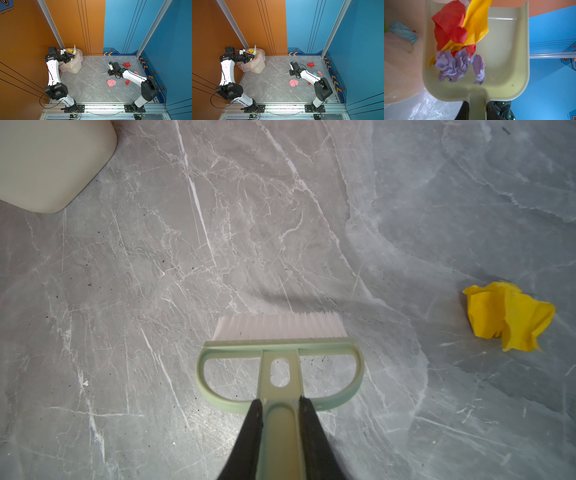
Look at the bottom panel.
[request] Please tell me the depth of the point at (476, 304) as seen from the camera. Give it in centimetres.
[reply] I'd say 16.9 cm.
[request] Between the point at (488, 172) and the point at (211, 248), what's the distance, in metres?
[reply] The distance is about 0.301 m.
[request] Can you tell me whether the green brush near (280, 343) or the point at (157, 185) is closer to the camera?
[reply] That would be the green brush near (280, 343).
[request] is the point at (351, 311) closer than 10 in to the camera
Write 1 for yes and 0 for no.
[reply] 1
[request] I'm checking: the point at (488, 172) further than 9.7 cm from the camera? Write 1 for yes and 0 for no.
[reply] 1
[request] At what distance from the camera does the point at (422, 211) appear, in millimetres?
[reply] Around 206 mm.
